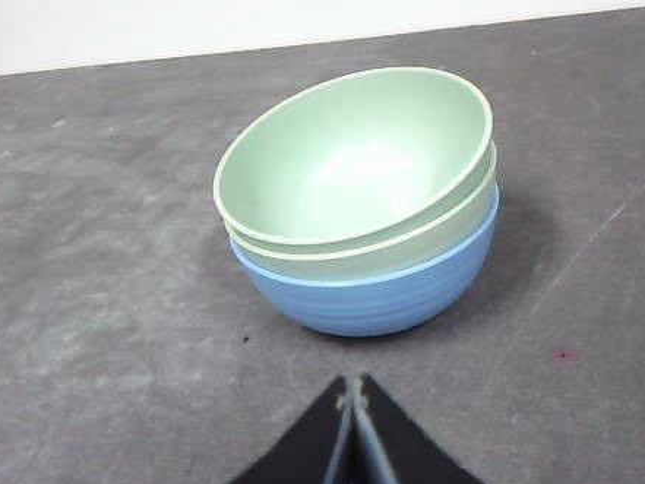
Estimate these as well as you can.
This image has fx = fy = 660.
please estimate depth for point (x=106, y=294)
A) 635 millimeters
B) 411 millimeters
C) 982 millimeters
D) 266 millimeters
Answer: B)
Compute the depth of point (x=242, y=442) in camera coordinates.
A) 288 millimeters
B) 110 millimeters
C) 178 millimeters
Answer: A)
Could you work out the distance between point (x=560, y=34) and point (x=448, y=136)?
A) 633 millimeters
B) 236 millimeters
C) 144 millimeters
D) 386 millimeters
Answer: D)
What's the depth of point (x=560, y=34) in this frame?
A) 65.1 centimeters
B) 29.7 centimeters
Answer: A)
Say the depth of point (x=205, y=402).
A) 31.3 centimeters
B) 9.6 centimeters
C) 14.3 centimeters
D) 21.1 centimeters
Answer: A)
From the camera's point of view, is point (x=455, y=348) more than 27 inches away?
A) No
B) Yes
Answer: A)
